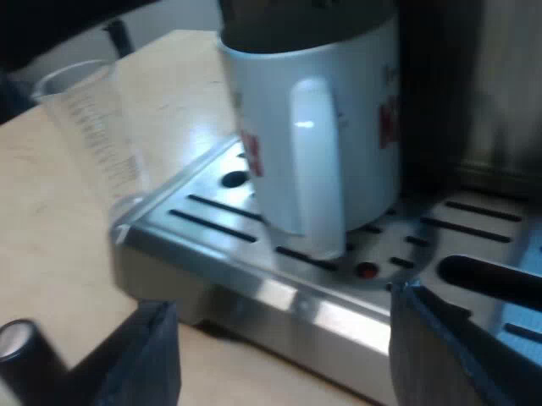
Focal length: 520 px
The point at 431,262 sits 23.2 centimetres from the camera.
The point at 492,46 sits 23.8 centimetres from the camera.
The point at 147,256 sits 28.5 centimetres from the camera.
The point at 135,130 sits 52.8 centimetres from the camera.
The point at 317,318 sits 22.6 centimetres from the camera.
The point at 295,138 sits 19.3 centimetres from the camera.
